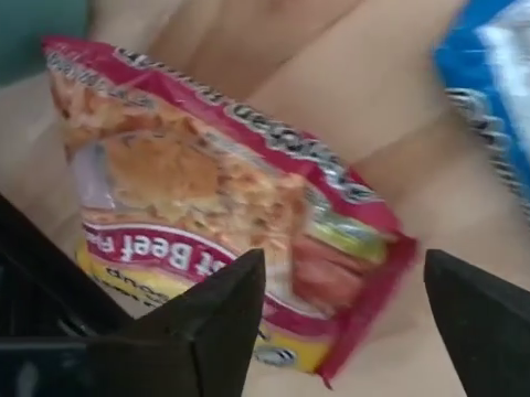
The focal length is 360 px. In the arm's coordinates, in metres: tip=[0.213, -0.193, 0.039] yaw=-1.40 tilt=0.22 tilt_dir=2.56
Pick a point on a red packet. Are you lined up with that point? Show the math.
Red packet: at (211, 210)
Spot straight below the gripper: (347, 253)
Offset right in the image ≈ -0.045 m
Offset up in the image ≈ 0.012 m
Image right, in the arm's axes = (cos(yaw), sin(yaw)) = (cos(-1.40), sin(-1.40)) = (0.170, -0.985)
Image up, in the arm's axes = (-sin(yaw), cos(yaw)) = (0.985, 0.170)
Move = offset right × image right + offset up × image up = -0.045 × (0.170, -0.985) + 0.012 × (0.985, 0.170) = (0.004, 0.046) m
Goal = tip + move = (0.213, -0.193) + (0.004, 0.046) = (0.217, -0.147) m
Distance to move = √(0.004² + 0.046²) = 0.046 m
Lined up (within 0.02 m)? 0.046 ≥ 0.02, so no
